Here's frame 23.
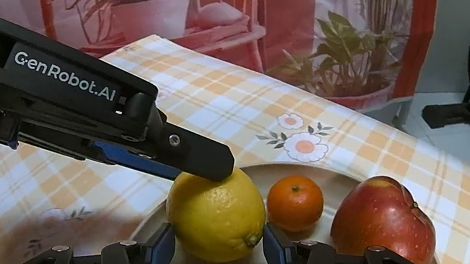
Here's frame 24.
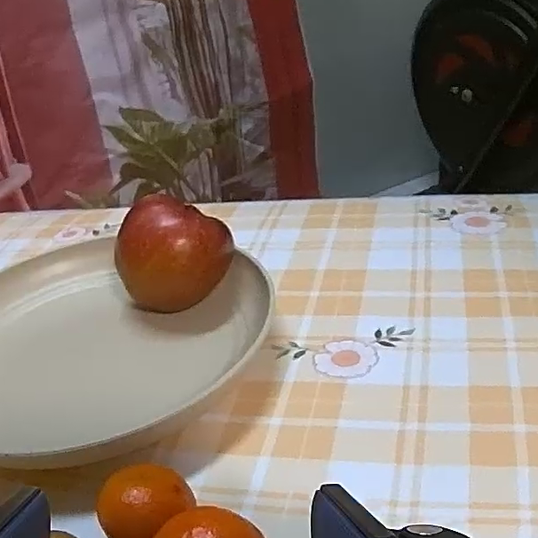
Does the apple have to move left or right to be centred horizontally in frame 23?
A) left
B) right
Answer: A) left
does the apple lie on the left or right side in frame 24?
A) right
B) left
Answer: B) left
